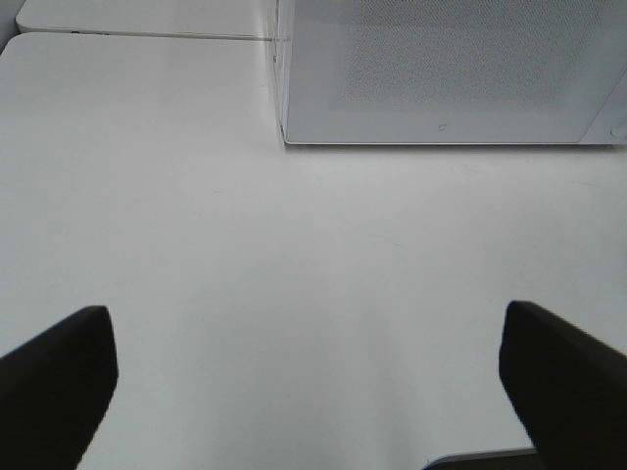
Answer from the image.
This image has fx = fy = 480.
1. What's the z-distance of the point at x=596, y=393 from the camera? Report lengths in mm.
87 mm
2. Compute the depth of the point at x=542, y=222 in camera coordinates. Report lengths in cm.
49.6 cm
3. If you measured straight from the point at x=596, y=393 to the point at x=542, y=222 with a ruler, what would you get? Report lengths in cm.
44.9 cm
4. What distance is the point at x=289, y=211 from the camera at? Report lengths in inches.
19.2 in
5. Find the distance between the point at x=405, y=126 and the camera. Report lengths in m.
0.520 m
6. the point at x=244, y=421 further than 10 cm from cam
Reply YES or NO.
YES
